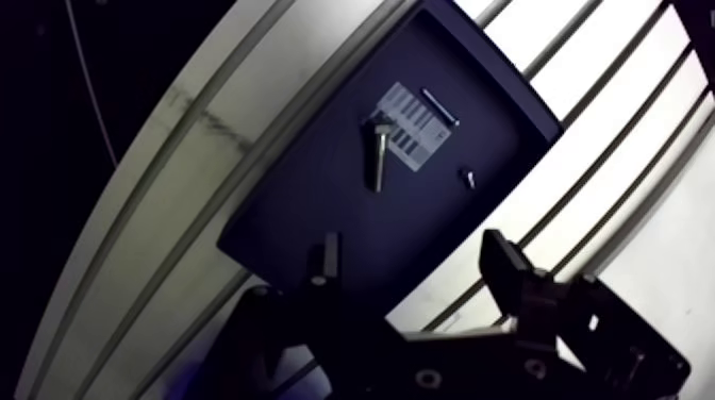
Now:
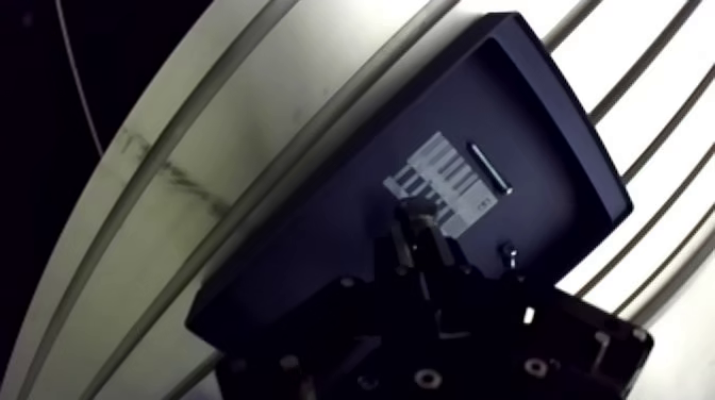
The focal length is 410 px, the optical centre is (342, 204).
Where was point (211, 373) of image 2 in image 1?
[230, 297]
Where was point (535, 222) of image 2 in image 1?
[487, 153]
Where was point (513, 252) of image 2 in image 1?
[470, 173]
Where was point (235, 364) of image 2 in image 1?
on the gripper
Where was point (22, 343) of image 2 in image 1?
[63, 284]
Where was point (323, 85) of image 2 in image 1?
[321, 53]
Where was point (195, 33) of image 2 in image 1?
[228, 17]
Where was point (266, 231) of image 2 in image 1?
[280, 157]
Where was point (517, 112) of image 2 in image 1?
[463, 67]
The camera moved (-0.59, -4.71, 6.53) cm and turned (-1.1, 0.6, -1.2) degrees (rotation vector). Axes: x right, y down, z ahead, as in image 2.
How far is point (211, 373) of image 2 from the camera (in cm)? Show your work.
In image 1: (230, 297)
Lens distortion: too large to triangulate
Depth ≈ 24.7 cm
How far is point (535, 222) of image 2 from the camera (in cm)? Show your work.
In image 1: (487, 153)
Lens distortion: too large to triangulate
Depth ≈ 19.8 cm
